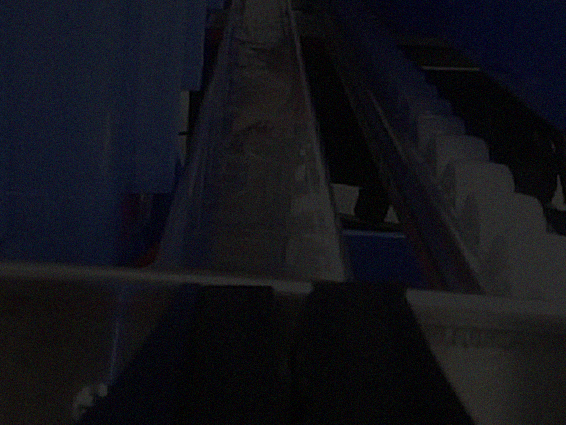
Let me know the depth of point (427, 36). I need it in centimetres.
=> 69.9cm
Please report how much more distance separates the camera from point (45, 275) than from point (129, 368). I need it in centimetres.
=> 2.8cm
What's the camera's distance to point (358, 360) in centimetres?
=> 9.3cm
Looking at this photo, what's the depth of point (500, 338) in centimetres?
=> 12.9cm
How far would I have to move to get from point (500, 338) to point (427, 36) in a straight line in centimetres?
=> 59.7cm
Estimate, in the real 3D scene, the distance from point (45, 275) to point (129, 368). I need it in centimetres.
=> 3.3cm
